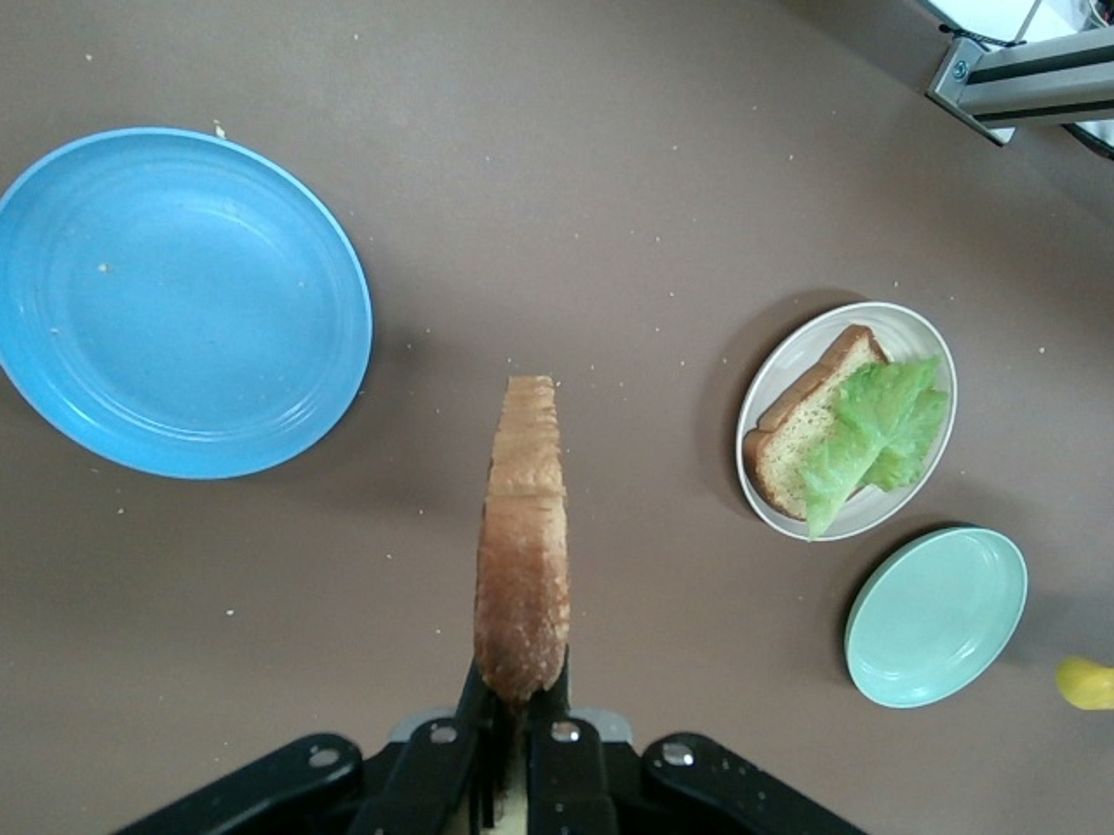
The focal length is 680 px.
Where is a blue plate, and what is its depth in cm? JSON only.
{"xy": [187, 305], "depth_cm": 38.8}
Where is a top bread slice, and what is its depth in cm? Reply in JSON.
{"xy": [794, 425], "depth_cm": 50.6}
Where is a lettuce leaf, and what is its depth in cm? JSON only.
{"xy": [892, 409], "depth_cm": 50.0}
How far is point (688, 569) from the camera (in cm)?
55.9
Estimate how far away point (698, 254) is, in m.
0.47
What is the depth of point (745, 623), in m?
0.60
